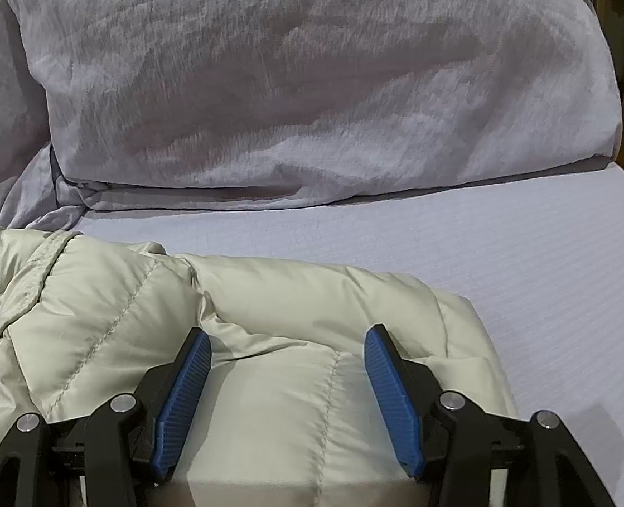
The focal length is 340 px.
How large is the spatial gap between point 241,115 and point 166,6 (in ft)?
0.29

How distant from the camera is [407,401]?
0.08 metres

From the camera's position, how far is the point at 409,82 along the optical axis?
19.9 centimetres

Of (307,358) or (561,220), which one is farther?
(561,220)

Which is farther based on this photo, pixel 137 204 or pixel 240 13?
pixel 137 204

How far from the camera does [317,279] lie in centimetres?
13.6

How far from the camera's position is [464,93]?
0.20 meters

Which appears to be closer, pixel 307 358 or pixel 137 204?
pixel 307 358

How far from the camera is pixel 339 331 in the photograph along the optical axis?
0.13 m

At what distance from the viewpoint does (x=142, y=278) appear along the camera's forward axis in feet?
0.39

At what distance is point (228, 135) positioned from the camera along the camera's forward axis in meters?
0.22

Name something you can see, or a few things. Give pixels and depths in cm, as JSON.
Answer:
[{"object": "lilac bed sheet", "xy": [512, 251], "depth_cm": 19.7}, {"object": "jacket", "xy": [110, 290], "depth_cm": 10.9}]

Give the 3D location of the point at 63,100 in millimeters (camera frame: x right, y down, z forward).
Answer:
(-185, -117, 192)

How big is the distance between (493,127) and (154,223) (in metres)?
0.27

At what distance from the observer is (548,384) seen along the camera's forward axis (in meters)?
0.14

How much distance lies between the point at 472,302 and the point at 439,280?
2.4 cm

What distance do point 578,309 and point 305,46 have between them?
0.23 meters

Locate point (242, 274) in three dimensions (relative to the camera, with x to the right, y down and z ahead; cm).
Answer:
(-2.8, 0.8, 13.6)
